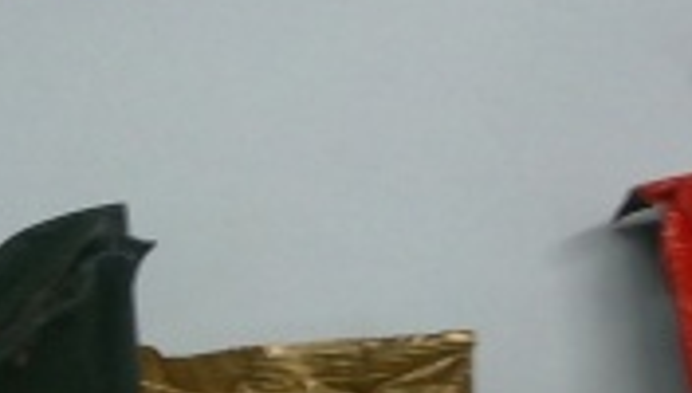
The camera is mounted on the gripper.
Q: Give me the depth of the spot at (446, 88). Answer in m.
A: 0.315
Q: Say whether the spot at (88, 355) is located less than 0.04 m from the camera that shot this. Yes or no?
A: No.
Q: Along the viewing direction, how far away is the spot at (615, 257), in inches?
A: 10.2
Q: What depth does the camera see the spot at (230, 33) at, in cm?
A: 33.7
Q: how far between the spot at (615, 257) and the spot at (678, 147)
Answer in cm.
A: 6.1
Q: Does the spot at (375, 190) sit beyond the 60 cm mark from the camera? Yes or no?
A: No.
